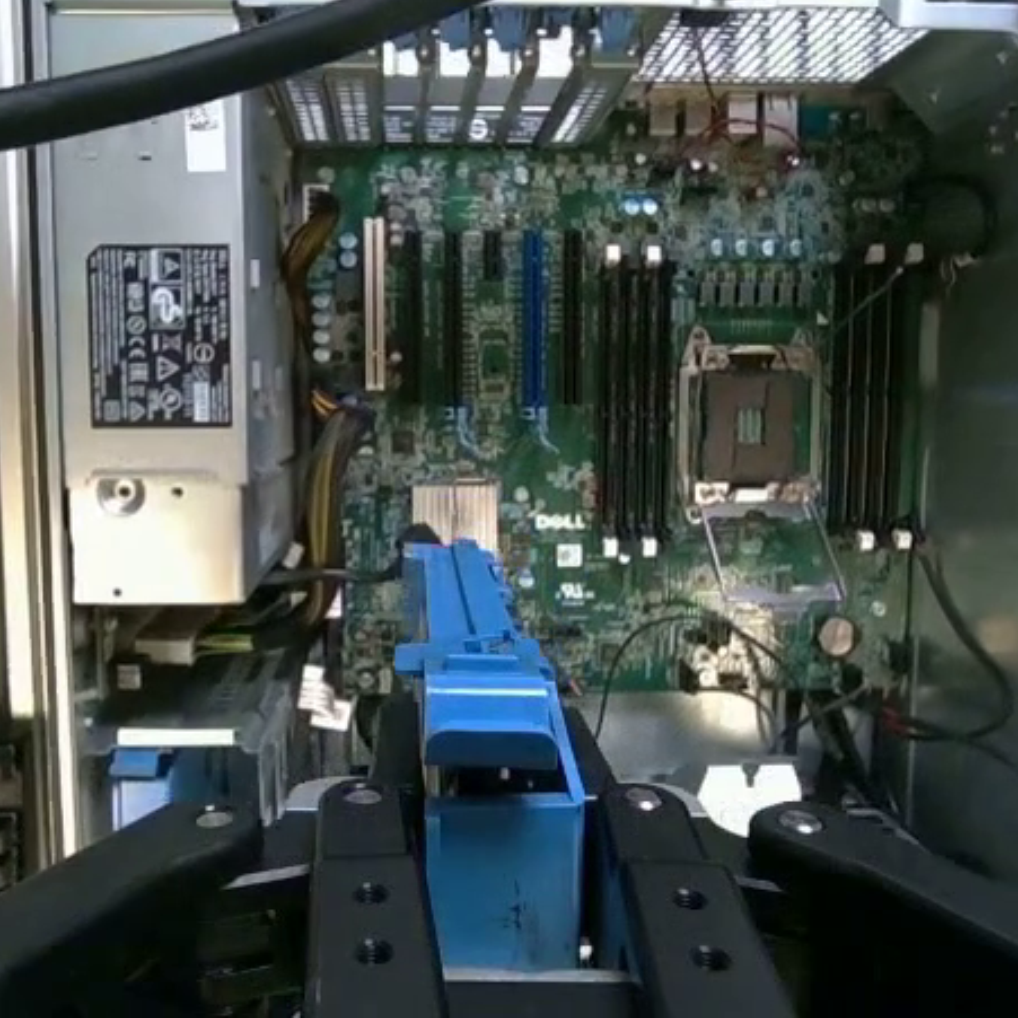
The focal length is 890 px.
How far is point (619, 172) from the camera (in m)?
0.46
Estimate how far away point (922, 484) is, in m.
0.47
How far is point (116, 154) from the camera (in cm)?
30.8
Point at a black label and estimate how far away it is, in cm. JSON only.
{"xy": [159, 328], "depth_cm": 31.4}
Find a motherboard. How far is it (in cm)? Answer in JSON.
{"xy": [630, 350], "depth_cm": 46.4}
